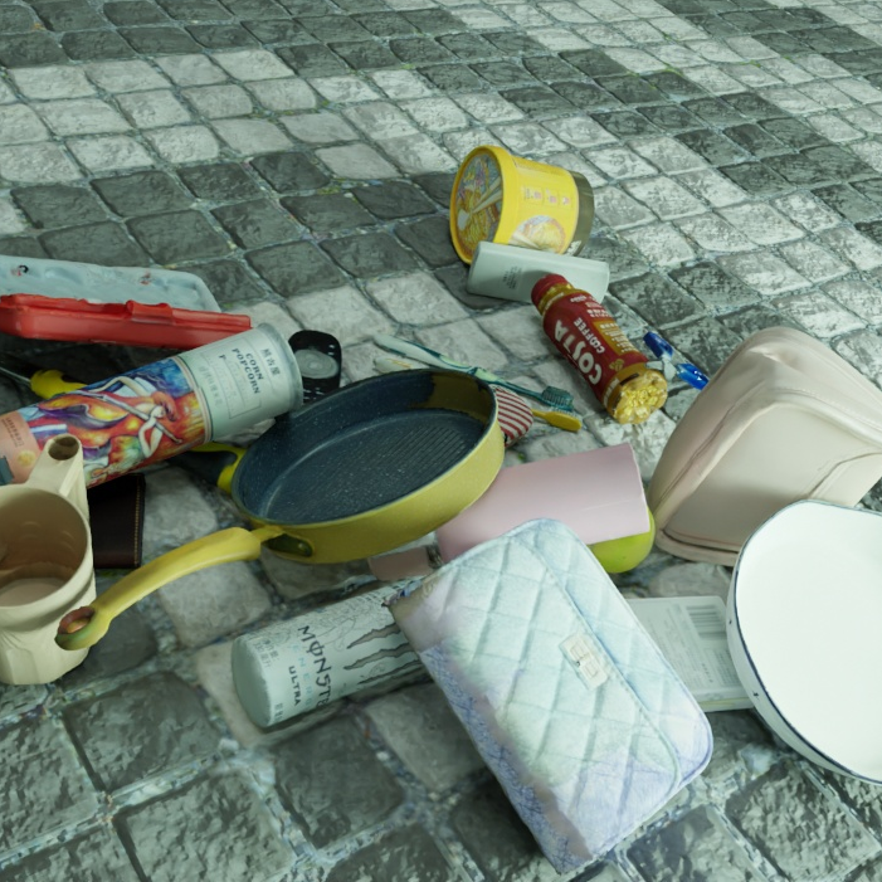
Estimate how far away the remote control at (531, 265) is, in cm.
113.1
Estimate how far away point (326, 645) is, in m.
0.715
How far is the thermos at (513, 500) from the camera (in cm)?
80.8
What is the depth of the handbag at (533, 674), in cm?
71.0
